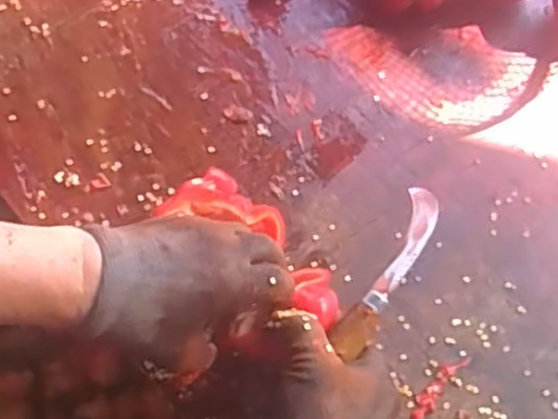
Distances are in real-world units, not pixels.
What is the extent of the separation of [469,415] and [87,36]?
44.0cm

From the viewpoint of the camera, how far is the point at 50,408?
642 mm

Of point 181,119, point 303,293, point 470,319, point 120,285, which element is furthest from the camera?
point 181,119

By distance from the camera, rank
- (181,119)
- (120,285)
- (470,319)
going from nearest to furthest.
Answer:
(120,285), (470,319), (181,119)

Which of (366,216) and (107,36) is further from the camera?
(107,36)

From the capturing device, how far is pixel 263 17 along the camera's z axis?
65.9cm

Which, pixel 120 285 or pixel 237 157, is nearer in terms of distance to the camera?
pixel 120 285

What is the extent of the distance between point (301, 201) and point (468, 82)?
19.1cm

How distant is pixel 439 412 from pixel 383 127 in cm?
23.6

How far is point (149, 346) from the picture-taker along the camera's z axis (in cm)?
41.7

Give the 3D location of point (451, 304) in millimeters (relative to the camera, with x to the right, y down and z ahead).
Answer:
(128, 71, 545)

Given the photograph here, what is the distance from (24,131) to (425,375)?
0.372 metres

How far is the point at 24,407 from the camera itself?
64.7 cm

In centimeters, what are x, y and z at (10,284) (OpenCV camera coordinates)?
(-14.6, 4.0, 37.6)

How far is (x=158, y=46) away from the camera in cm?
63.3

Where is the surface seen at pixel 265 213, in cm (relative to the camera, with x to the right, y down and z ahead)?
(-1.0, 0.3, 51.9)

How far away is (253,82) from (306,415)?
315 mm

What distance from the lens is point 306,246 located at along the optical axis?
555mm

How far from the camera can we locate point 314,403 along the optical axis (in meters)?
0.411

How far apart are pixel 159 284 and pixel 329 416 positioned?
0.123m

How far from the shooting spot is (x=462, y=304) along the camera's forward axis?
0.547 m

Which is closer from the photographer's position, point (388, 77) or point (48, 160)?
point (48, 160)

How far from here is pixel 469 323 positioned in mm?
540
